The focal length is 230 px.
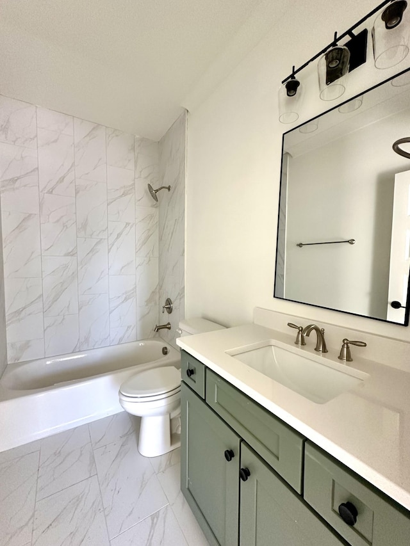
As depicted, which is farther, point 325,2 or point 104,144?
point 104,144

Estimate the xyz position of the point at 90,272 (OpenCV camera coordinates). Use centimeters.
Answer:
(-116, -1, 234)

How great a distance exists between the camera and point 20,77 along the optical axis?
169 centimetres

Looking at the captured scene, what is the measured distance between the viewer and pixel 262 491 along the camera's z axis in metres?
0.69

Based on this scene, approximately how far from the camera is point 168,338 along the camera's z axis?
8.22 ft

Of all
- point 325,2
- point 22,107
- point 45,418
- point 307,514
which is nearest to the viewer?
point 307,514

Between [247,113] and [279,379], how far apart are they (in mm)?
1497

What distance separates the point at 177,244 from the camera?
7.39ft

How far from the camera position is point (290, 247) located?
120cm

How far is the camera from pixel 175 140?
2234 millimetres

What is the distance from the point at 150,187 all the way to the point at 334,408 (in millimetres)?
2408

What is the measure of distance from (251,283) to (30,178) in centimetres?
212

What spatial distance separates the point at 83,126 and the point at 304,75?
2.05 meters

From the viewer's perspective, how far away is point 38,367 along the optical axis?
209 cm

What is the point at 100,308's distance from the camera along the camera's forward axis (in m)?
2.42

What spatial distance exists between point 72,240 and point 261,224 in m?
1.84

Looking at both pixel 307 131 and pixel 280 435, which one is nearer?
pixel 280 435

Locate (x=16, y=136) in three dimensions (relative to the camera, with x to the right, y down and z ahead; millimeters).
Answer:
(-1600, -1161, 1973)

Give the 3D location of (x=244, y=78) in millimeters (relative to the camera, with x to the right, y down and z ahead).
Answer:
(243, -1201, 1430)

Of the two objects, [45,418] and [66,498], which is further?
[45,418]

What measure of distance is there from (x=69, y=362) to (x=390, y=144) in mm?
2747

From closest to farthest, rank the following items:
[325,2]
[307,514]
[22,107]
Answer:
[307,514], [325,2], [22,107]

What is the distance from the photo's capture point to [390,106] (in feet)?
2.75
